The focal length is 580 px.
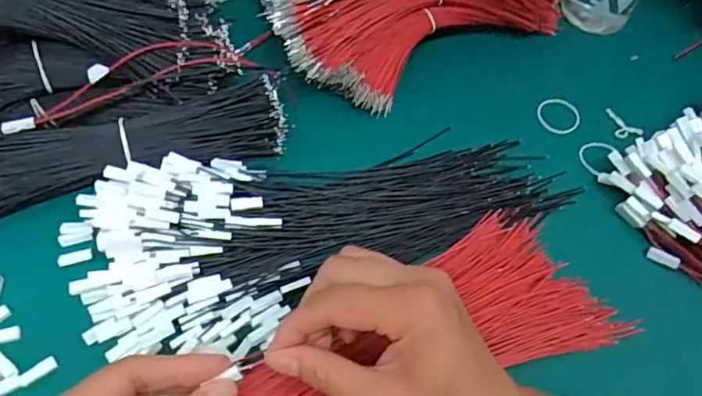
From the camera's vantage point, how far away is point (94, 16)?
38.7cm

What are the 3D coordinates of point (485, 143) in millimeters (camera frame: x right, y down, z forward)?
(100, -41, 432)

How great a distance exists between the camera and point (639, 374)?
0.467 m

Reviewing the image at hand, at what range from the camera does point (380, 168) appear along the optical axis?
41.9cm

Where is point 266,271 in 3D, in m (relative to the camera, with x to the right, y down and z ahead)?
(-0.052, 0.046, 0.357)

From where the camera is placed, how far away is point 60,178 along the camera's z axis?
0.377m

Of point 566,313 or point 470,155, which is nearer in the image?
point 566,313

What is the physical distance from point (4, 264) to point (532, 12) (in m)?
0.431

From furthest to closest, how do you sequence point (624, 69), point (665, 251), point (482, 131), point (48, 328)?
point (624, 69) > point (482, 131) > point (665, 251) > point (48, 328)

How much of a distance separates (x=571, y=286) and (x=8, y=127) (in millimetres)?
370

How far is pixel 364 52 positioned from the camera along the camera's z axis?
1.445ft

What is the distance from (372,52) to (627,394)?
1.155 feet

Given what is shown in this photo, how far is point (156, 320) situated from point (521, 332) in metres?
0.211

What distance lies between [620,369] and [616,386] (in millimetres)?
19

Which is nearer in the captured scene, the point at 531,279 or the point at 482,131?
the point at 531,279

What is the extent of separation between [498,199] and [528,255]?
45 millimetres

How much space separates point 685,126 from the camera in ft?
1.303

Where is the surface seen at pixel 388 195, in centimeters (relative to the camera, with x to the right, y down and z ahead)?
(2.6, -0.2, 39.0)

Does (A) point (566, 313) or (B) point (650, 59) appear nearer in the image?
(A) point (566, 313)

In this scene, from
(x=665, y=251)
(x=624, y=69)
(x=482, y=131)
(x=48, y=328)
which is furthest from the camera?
(x=624, y=69)

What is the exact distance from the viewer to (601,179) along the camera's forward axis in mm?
409

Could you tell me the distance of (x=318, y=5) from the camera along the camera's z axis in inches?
16.39

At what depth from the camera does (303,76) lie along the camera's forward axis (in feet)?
1.399
